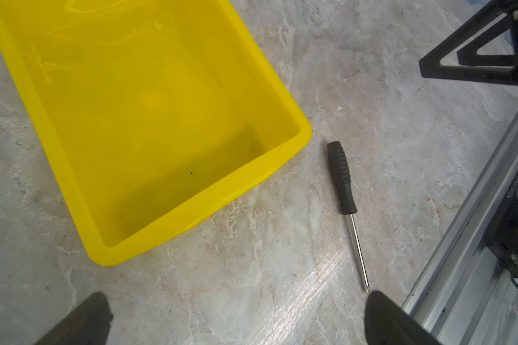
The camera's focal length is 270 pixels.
How far ahead of your fingertips is the screwdriver, counting only the way the gripper faces?
19.2 cm
How much left-right adjustment before the fingers are lined up with the screwdriver?
10.9 cm to the right
